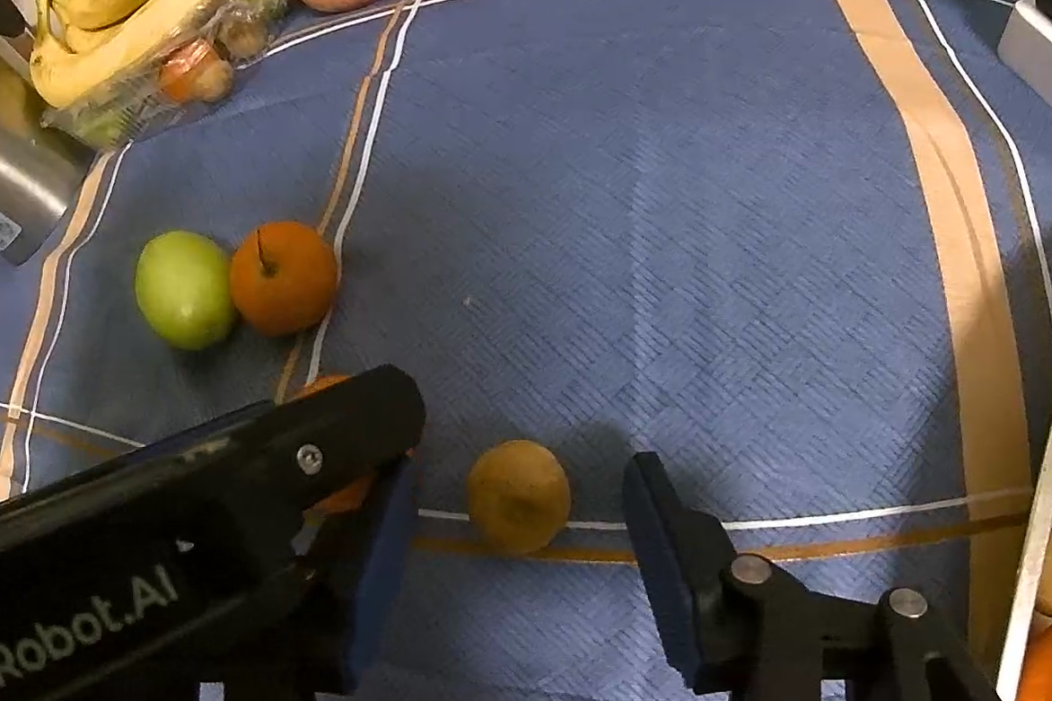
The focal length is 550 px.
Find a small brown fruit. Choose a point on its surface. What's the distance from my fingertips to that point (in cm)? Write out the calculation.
Where the fingertips would meet: at (520, 475), depth: about 12.9 cm
Small brown fruit: at (519, 496), depth: about 11.9 cm
Ahead = object depth - fingertip depth = 11.9 - 12.9 = -1.0 cm
Right of the fingertips: about 0.0 cm
Down from the fingertips: about 0.2 cm
Straight-line distance = sqrt(ahead^2 + right^2 + down^2) = sqrt((-1.0)^2 + 0.0^2 + 0.2^2) = 1.0 cm
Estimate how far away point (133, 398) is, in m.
0.188
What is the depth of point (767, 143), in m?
0.155
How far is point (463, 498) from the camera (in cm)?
14.0
